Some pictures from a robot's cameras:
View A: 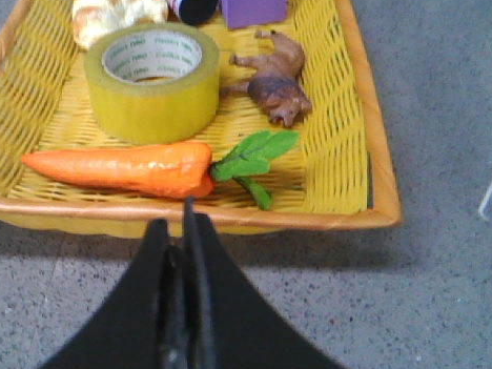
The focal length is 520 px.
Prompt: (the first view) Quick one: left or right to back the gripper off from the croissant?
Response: right

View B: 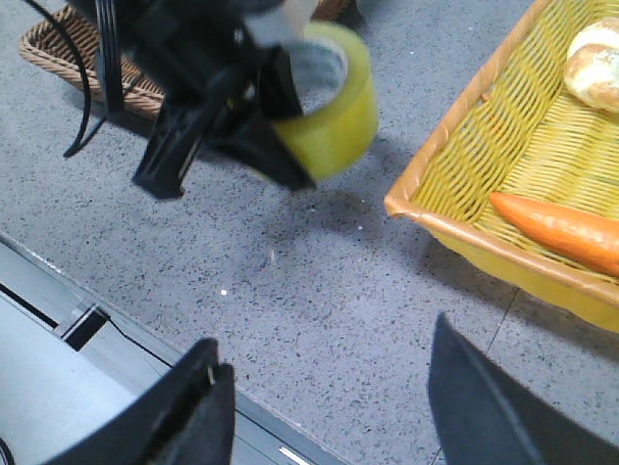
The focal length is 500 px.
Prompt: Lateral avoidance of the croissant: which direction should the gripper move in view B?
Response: left

